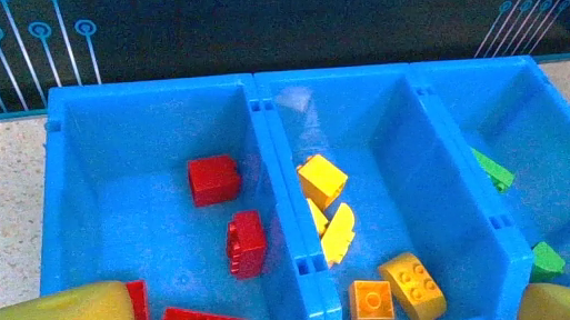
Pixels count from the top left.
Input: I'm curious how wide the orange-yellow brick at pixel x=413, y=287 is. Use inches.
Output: 1.3 inches.
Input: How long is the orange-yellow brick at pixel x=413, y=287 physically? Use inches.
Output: 2.3 inches.
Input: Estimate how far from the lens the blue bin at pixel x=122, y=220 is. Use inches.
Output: 14.9 inches.
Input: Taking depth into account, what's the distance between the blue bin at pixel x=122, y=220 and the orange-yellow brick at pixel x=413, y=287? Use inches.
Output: 10.2 inches.
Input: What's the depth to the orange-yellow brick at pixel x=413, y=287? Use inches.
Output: 14.6 inches.
